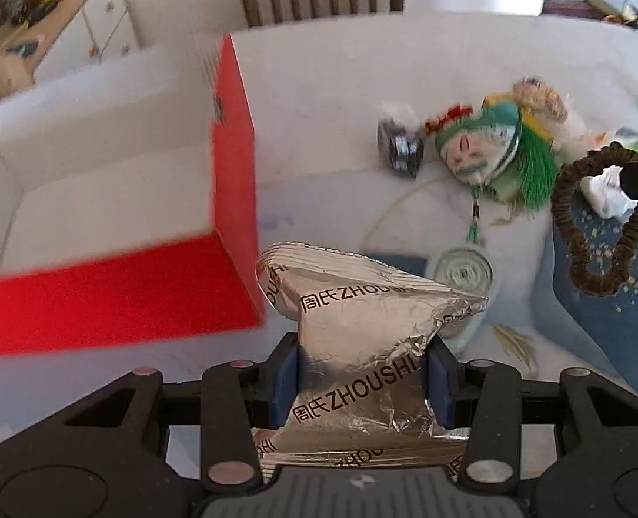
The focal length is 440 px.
Which one is closer up, the counter at (342,80) or the painted opera mask at (474,155)? -> the painted opera mask
I'd like the distance from the camera to the crinkled silver foil packet at (366,311). In inches, please. No need to be exact. -> 6 inches
Please estimate how far the counter at (342,80) lies from the pale rolled coil at (463,270). In inches, please. No need to be exact. -> 11 inches
Tell me whether the spot at pixel (30,63) is closer to the camera than the pale rolled coil at (463,270). (yes/no) -> no
Guess how far the spot at pixel (568,420) is from the lens. In inches, please. No need to be exact. -> 3 inches
